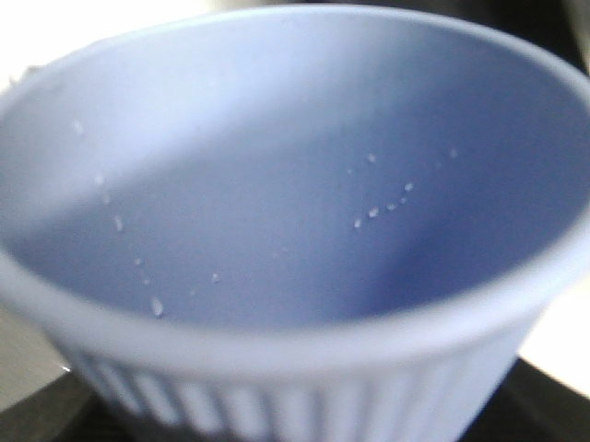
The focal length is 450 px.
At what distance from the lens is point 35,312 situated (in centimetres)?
5.1

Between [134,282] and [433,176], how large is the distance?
2.91 inches

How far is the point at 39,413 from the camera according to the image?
0.065 metres

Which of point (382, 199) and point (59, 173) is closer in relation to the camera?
point (59, 173)

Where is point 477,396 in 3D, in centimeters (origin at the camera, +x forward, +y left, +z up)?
(6.6, -2.6, -2.7)

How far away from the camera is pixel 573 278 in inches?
2.51

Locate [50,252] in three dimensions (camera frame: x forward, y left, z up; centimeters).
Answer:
(8.3, 4.5, -0.8)

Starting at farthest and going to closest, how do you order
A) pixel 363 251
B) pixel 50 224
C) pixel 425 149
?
pixel 363 251
pixel 425 149
pixel 50 224

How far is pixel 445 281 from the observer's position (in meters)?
0.111

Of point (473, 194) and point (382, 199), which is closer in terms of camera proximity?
point (473, 194)

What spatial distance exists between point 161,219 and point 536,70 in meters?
0.084

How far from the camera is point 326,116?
0.113 m

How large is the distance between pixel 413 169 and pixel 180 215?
0.058m

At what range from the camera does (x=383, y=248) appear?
12.4cm

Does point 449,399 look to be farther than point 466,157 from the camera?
No

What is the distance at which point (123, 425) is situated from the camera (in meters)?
0.065

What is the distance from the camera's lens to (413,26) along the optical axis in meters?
0.094

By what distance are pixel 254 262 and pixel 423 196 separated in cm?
5.1

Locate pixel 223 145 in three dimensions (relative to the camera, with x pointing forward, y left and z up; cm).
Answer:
(11.2, 1.9, 1.7)

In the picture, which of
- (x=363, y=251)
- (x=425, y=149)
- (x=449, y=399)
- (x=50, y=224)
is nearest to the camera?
(x=449, y=399)

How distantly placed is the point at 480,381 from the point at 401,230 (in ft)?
0.193

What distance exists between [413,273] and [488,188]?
3.6 cm

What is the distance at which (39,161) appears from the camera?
0.081 meters
